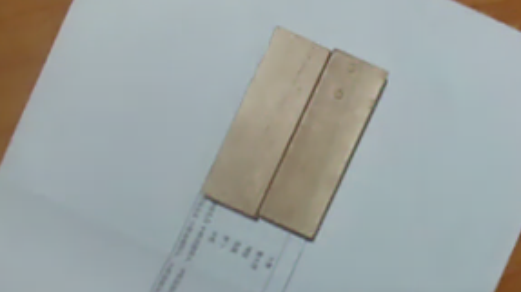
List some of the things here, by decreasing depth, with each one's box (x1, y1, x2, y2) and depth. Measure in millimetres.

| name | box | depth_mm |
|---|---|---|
| wooden block | [203, 27, 329, 218] | 334 |
| wooden block | [260, 51, 387, 239] | 333 |

